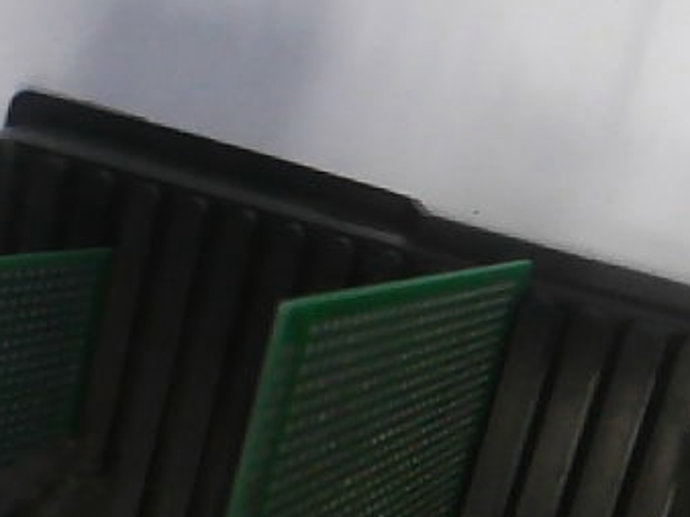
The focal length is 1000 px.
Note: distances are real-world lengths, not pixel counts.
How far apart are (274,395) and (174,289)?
0.08m

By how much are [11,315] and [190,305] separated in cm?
3.4

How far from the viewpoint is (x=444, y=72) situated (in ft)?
0.71

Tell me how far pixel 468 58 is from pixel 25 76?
100mm

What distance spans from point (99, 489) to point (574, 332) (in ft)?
0.34

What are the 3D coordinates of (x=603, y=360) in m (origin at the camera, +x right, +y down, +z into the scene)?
(0.047, 0.019, 0.181)

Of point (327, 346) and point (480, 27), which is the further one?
point (480, 27)

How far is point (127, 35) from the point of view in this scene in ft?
0.74

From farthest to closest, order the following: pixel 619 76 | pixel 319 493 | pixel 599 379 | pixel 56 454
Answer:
1. pixel 619 76
2. pixel 599 379
3. pixel 319 493
4. pixel 56 454

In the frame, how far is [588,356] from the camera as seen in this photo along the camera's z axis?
181 millimetres

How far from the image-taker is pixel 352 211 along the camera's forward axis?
20.8cm

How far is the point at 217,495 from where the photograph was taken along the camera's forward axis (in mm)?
197

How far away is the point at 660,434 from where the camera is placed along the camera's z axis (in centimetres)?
18.0

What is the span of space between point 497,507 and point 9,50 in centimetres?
14.8

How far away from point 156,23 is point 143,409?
0.285ft

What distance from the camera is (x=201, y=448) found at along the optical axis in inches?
7.71

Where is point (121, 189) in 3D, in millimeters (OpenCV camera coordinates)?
(-43, -13, 194)

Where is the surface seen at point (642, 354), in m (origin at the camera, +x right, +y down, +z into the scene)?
(0.054, 0.017, 0.179)

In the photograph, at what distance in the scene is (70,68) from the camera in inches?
9.03

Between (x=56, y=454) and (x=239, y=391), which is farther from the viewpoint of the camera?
(x=239, y=391)

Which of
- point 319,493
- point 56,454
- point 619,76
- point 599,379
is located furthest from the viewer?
point 619,76

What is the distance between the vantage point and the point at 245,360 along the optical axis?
0.633 ft

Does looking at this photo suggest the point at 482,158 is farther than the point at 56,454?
Yes
